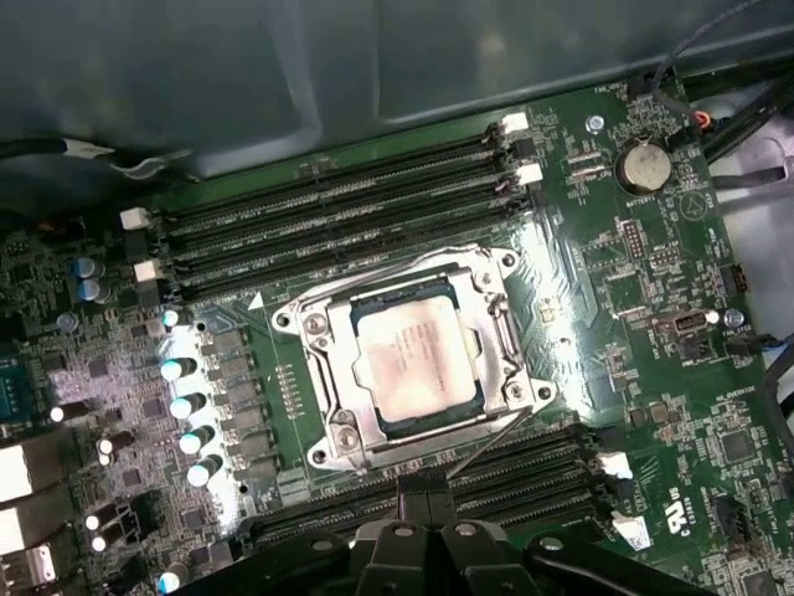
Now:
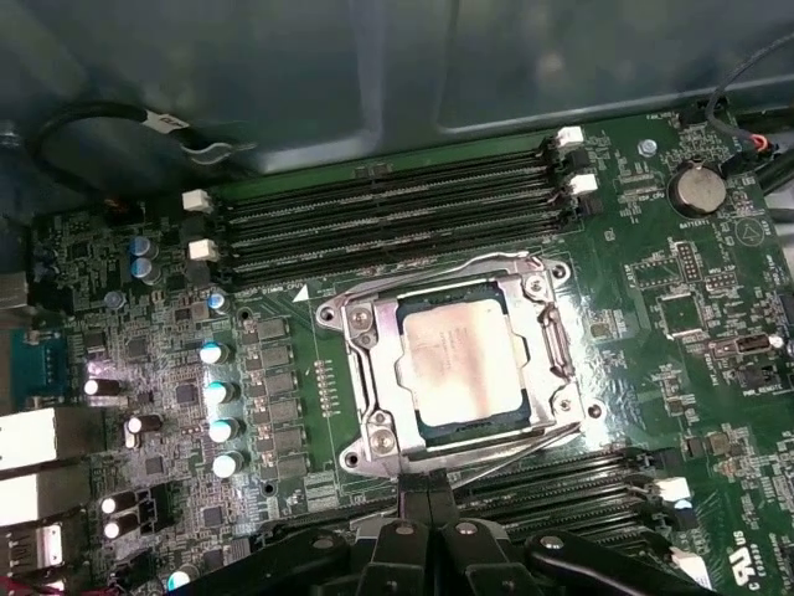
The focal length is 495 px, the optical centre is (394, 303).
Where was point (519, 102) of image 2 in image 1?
[461, 90]
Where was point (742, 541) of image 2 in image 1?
[676, 496]
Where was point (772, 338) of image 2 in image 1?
[708, 315]
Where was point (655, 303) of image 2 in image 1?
[602, 284]
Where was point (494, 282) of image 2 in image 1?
[445, 277]
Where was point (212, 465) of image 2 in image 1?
[187, 473]
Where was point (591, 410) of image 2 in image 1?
[541, 392]
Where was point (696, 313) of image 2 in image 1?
[640, 291]
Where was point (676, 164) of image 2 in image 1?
[624, 140]
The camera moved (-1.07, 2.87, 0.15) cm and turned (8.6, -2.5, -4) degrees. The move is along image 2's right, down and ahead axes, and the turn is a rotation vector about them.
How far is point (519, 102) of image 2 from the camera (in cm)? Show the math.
Same point in image 1: (461, 90)
Lens distortion: small
Corrected for the turn = (461, 90) rotated by (-8.6, 2.5, 4) degrees = (491, 178)
Parallax in y = 178 - 102 = 76 px
Pixels from centre = 178 - 303 = -125 px
Depth = (focal length · move down - pixels from centre · move ahead) / parallax = (495 · 2.87 - (-125) · 0.15) / 76 = (1420.65 - (-18.75)) / 76 = 1439.4 / 76 = 18.9 cm
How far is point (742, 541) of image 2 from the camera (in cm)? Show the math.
Same point in image 1: (676, 496)
Lens distortion: small
Corrected for the turn = (676, 496) rotated by (-8.6, 2.5, 4) degrees = (711, 617)
Parallax in y = 617 - 541 = 76 px
Pixels from centre = 617 - 303 = 314 px
Depth = (focal length · move down - pixels from centre · move ahead) / parallax = (495 · 2.87 - 314 · 0.15) / 76 = (1420.65 - 47.1) / 76 = 1373.55 / 76 = 18.1 cm
